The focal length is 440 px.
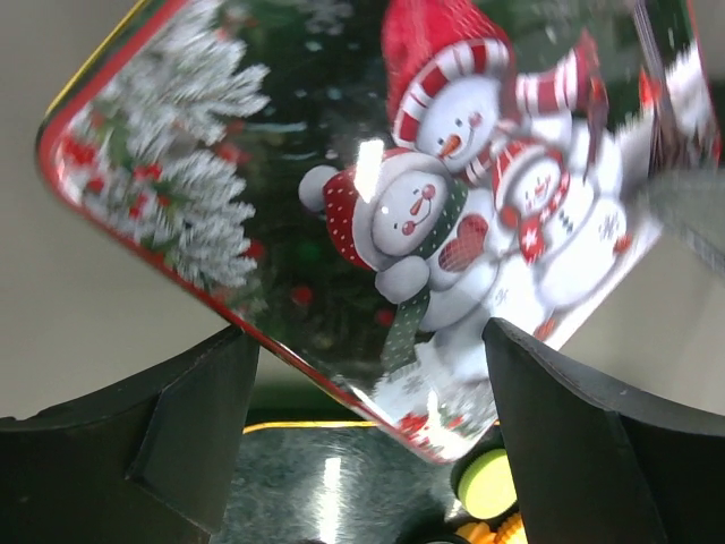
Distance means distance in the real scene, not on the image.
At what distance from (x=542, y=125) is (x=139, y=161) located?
0.348 feet

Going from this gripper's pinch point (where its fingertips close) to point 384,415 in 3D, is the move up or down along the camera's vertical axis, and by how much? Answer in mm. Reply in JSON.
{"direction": "down", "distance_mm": 26}

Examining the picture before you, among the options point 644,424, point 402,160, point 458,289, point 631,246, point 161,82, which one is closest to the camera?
point 644,424

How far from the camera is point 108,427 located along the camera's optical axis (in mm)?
66

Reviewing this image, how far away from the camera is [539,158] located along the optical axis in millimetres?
130

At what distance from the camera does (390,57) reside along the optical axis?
0.105 meters

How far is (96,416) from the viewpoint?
2.74 inches

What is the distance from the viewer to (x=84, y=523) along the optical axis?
0.065m

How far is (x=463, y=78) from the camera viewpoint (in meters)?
0.113

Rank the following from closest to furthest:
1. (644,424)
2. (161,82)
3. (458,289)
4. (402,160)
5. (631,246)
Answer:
1. (644,424)
2. (161,82)
3. (402,160)
4. (458,289)
5. (631,246)

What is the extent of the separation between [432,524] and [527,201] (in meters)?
0.216

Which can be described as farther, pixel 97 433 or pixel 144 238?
pixel 144 238

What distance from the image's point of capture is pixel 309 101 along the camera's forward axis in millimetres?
101

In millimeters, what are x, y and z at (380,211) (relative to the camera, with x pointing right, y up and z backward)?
(3, 16, -115)

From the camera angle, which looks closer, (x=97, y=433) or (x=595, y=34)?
(x=97, y=433)

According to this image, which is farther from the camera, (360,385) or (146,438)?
(360,385)

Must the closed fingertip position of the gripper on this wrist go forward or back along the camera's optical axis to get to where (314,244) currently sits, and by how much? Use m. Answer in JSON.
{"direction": "back", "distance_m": 0.038}

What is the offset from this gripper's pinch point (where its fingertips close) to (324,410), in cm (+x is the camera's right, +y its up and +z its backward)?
(-2.2, -4.6, -6.0)

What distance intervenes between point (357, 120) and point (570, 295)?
0.101 metres

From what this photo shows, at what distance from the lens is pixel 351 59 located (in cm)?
10.2

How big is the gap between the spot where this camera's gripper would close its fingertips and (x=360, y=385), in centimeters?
2.3

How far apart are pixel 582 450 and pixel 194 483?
80mm

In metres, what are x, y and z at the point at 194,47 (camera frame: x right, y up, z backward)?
(-0.036, 0.047, -0.091)

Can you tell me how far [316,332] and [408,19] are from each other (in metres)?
0.081

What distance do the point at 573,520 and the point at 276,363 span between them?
0.137 meters

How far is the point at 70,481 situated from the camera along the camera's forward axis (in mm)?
59

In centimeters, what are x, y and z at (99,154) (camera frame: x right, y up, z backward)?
(-5.7, 2.5, -9.3)
